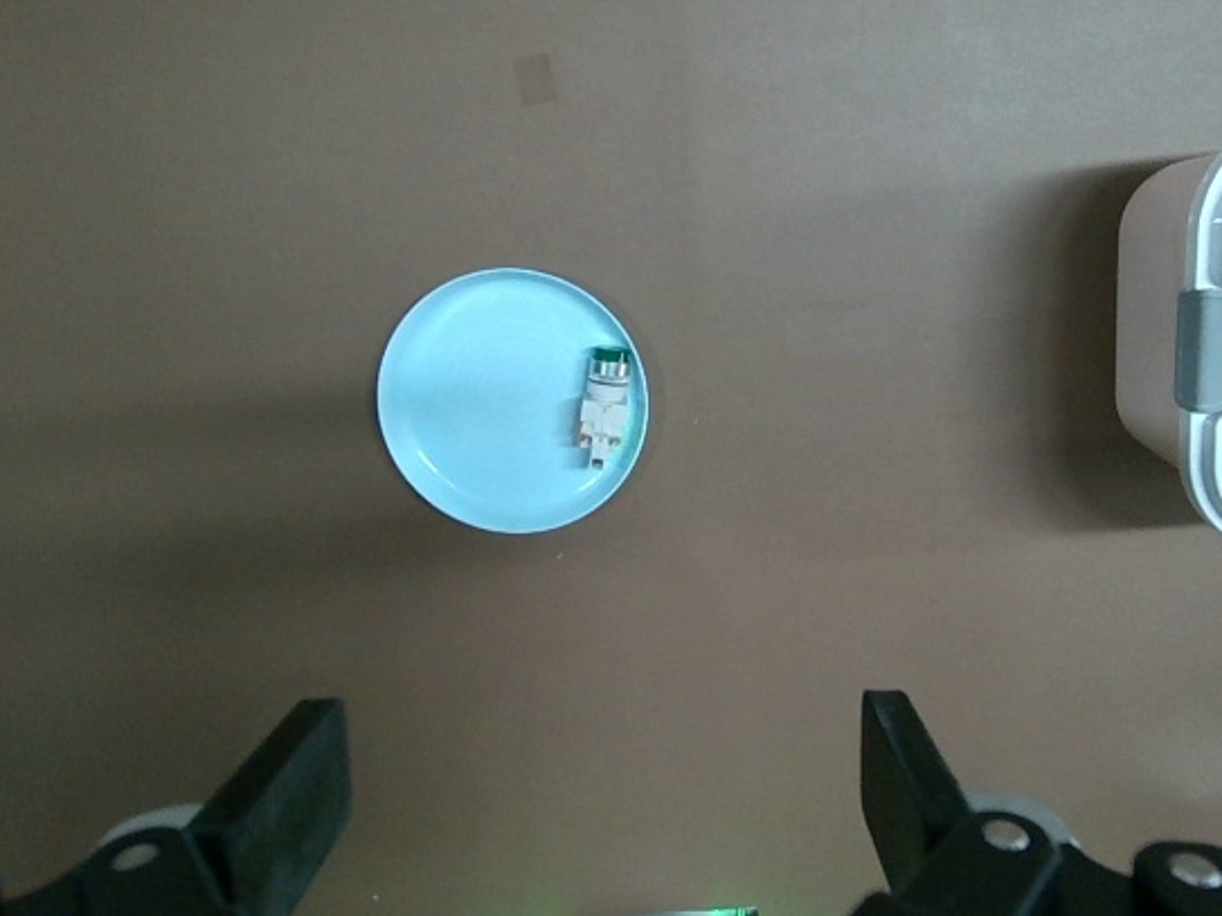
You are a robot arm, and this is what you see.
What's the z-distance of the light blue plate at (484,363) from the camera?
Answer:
The range from the camera to the light blue plate at (484,363) is 60.3cm.
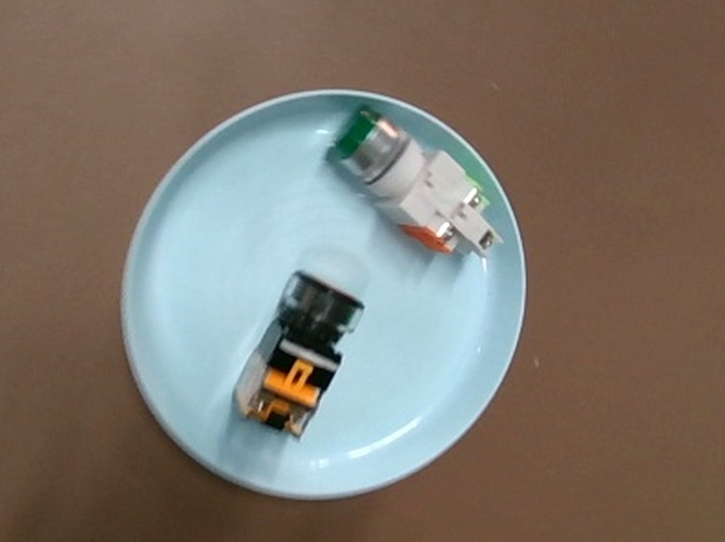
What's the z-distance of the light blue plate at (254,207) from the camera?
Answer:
The range from the camera to the light blue plate at (254,207) is 31.0cm.
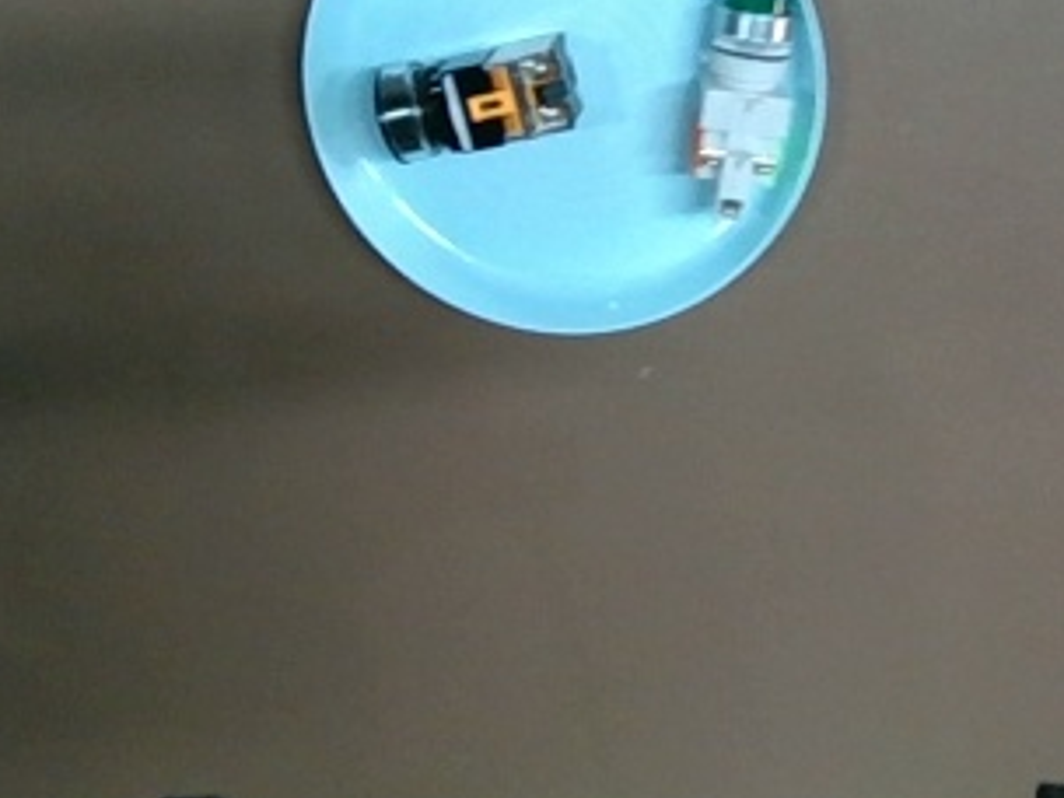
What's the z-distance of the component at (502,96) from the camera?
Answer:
The range from the camera to the component at (502,96) is 46.7cm.
